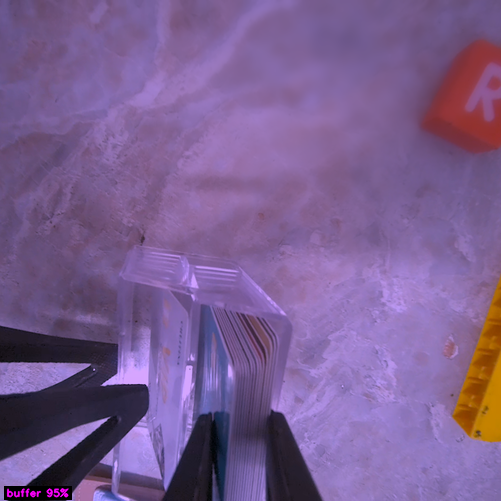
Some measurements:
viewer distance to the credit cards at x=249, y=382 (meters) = 0.08
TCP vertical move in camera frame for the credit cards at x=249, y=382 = up
